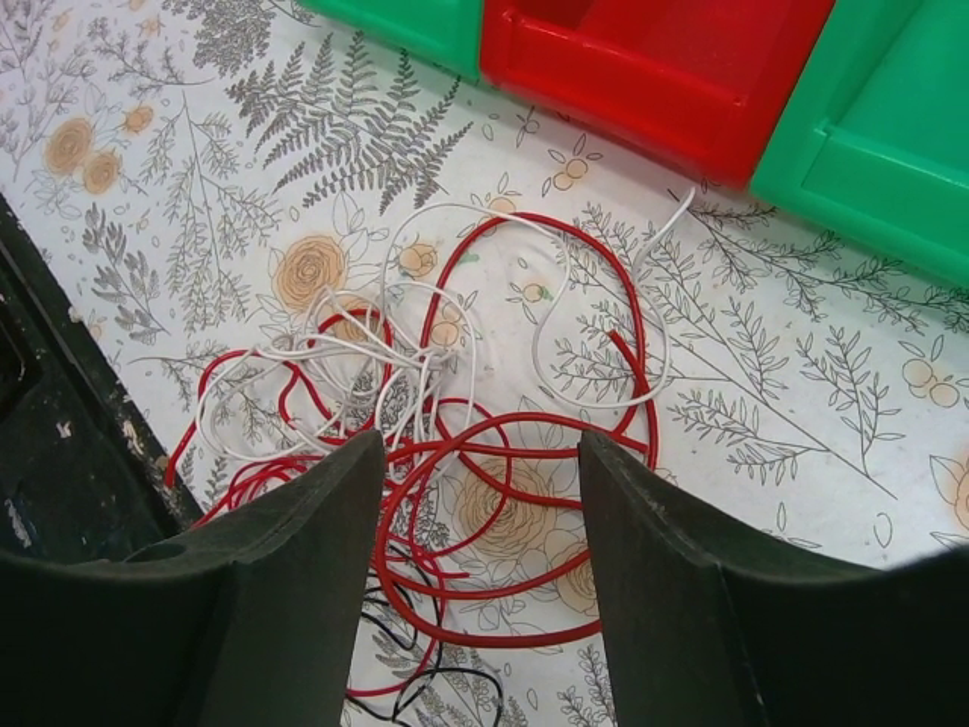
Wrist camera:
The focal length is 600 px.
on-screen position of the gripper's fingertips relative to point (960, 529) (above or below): above
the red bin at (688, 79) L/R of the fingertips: right
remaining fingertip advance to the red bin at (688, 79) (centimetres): 12
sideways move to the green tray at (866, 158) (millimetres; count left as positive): -117
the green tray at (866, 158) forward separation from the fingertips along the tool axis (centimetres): 8
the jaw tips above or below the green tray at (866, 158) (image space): below
